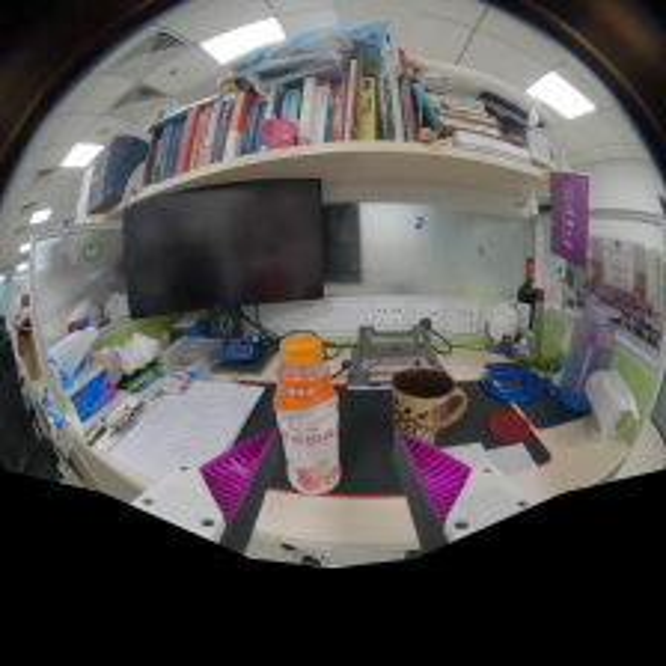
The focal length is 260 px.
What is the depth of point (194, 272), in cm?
61.0
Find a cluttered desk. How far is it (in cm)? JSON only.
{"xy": [352, 435], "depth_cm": 39.6}
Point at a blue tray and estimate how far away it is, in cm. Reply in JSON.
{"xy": [524, 385], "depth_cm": 44.6}
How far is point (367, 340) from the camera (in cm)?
69.7
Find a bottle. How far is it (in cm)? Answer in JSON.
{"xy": [307, 414], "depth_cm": 23.8}
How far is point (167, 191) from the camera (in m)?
0.506
